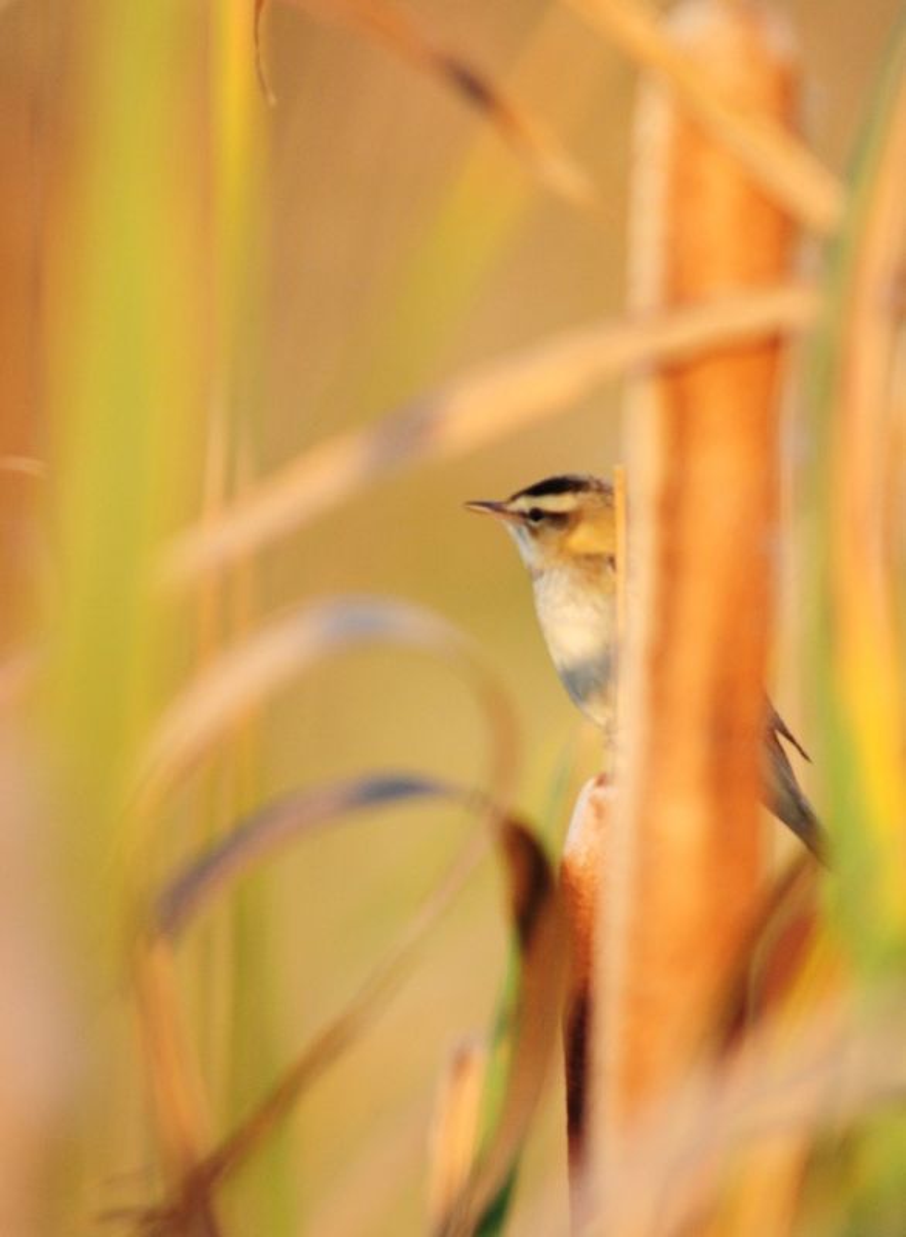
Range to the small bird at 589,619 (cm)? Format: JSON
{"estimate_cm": 51.0}

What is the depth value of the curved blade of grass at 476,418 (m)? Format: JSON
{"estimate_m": 0.439}

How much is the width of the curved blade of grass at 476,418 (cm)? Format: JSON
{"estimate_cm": 1.3}

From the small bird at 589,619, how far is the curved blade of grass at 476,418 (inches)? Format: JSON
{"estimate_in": 3.4}

